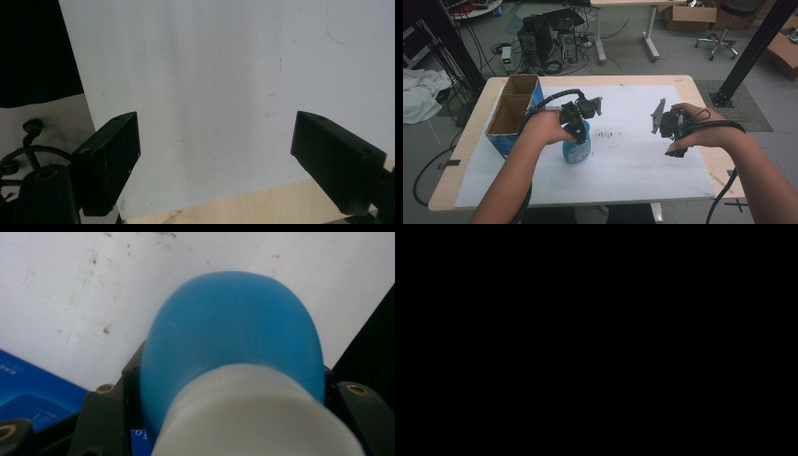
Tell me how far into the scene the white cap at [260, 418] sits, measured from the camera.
2 inches
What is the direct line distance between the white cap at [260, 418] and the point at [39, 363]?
11 inches
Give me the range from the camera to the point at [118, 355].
10 inches
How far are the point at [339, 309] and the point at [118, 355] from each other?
10 inches
